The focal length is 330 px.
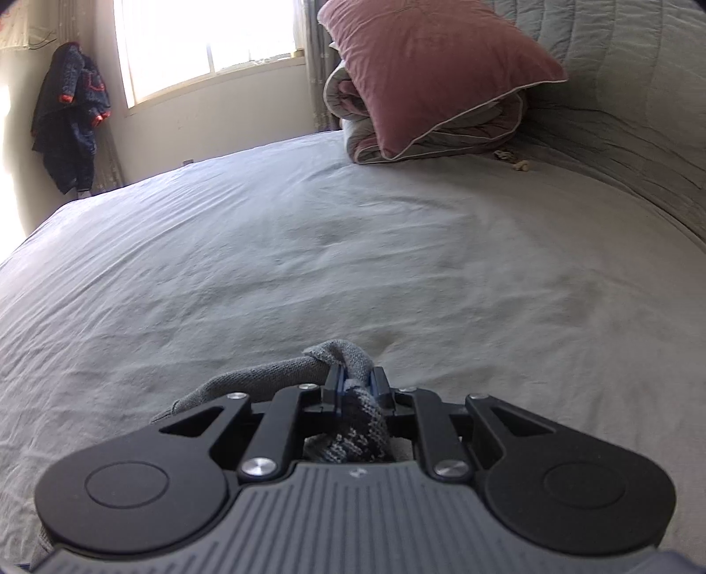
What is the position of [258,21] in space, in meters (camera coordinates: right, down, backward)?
(-0.694, -1.941, -1.670)

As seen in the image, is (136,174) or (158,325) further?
(136,174)

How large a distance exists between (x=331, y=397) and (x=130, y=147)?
8.860ft

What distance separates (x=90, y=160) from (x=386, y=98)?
2.190 m

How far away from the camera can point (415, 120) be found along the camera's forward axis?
1.781ft

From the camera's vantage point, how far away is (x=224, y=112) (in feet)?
6.317

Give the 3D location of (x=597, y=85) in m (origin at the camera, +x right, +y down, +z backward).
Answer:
(0.493, -0.424, -0.428)

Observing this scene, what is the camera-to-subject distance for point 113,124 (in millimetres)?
1719

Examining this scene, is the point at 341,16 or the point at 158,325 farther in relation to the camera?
the point at 341,16

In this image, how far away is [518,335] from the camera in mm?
248

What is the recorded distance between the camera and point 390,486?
0.052 meters

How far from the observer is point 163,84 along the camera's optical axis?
5.746ft

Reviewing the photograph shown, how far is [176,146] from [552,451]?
259.4 cm

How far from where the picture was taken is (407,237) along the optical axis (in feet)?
1.298

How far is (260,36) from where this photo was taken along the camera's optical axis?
1749 mm

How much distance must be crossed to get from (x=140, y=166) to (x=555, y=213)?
263.1cm

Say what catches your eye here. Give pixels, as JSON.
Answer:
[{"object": "rolled quilt", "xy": [441, 137]}, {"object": "quilted grey headboard", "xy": [626, 88]}]
